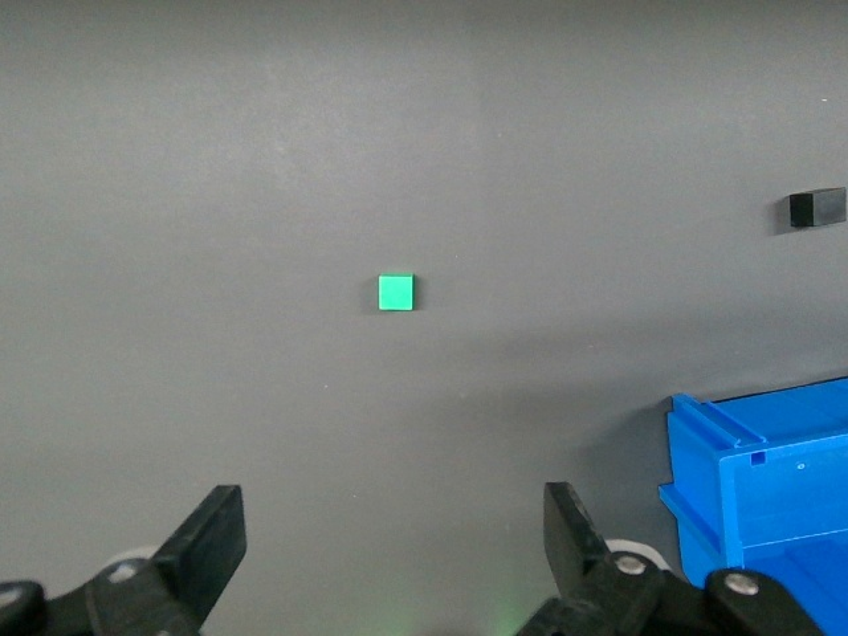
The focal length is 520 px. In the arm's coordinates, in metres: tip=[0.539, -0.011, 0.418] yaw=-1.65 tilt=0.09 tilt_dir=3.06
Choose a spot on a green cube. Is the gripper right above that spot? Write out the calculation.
Green cube: pixel (395, 294)
Where the gripper would land: (419, 311)
Error right in the picture ≈ -0.025 m
Error up in the picture ≈ 0.022 m
Picture right, in the arm's axes = (cos(yaw), sin(yaw)) = (cos(-1.65), sin(-1.65)) = (-0.079, -0.997)
Picture up, in the arm's axes = (-sin(yaw), cos(yaw)) = (0.997, -0.079)
Move = error right × picture right + error up × picture up = -0.025 × (-0.079, -0.997) + 0.022 × (0.997, -0.079) = (0.024, 0.023) m
Goal = tip + move = (0.539, -0.011) + (0.024, 0.023) = (0.563, 0.012) m
Distance to move = √(0.024² + 0.023²) = 0.033 m
Lined up (within 0.02 m)? 0.033 ≥ 0.02, so no
